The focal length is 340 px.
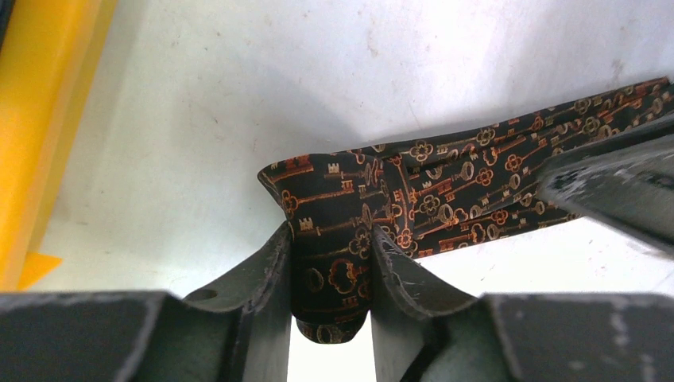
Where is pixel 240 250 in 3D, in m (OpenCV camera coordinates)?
(-0.047, 0.028, 0.163)

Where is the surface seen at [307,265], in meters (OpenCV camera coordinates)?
(-0.011, 0.026, 0.121)

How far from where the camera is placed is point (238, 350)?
0.199 feet

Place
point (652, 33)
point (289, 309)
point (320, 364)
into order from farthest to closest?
point (652, 33) → point (320, 364) → point (289, 309)

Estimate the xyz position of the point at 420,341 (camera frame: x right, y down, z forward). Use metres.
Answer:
(0.015, 0.027, 0.062)

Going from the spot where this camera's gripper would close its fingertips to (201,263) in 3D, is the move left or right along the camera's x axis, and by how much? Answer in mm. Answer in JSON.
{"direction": "left", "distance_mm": 62}

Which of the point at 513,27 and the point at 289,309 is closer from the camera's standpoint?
the point at 289,309

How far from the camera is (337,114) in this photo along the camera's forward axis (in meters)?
0.167

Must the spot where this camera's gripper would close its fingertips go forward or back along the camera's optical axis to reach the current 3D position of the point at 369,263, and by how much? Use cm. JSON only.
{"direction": "back", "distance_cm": 2.3}

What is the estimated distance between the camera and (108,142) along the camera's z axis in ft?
0.459

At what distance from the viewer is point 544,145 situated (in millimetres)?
196

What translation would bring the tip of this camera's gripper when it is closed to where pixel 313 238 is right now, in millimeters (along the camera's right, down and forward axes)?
(-7, -1, -29)

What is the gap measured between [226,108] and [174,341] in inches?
4.89

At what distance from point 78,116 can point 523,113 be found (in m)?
0.221

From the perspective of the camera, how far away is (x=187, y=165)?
15.0cm

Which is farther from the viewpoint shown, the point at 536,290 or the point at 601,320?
the point at 536,290

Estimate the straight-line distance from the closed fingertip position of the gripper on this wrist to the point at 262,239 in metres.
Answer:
0.039

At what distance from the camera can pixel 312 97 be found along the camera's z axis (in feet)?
0.531

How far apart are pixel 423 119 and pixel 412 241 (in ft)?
0.211

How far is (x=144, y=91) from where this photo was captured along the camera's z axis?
141mm

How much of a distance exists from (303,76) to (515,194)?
0.133 metres

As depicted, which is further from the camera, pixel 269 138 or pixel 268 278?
pixel 269 138

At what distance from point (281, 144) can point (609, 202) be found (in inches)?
5.64

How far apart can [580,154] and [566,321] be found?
0.526 ft

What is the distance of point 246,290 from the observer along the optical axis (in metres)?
0.078

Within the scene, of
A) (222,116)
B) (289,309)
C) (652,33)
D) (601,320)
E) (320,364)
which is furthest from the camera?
(652,33)

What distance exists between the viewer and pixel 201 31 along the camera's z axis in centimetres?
14.3
